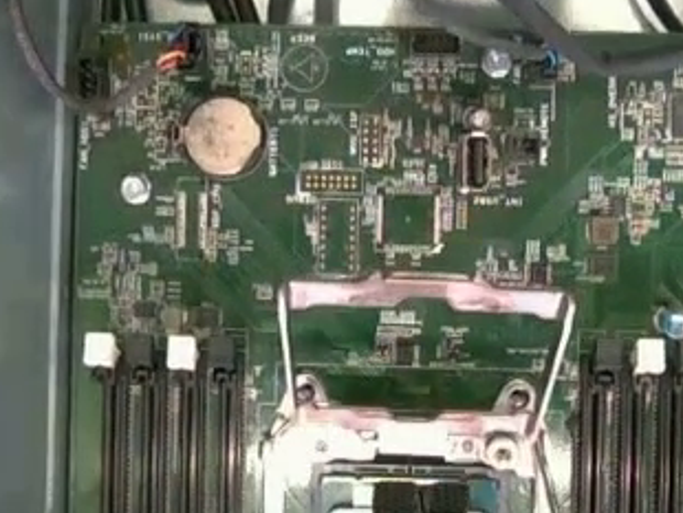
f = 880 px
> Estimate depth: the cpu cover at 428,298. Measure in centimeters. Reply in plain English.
22.0 cm, roughly.
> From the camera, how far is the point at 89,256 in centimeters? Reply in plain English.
It's 23.4 cm away.
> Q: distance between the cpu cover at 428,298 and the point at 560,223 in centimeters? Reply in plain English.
4.1 cm or so.
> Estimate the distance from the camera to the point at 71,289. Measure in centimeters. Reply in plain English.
About 23.5 cm.
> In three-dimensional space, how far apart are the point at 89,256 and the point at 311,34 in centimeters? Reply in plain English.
Around 8.3 cm, point to point.
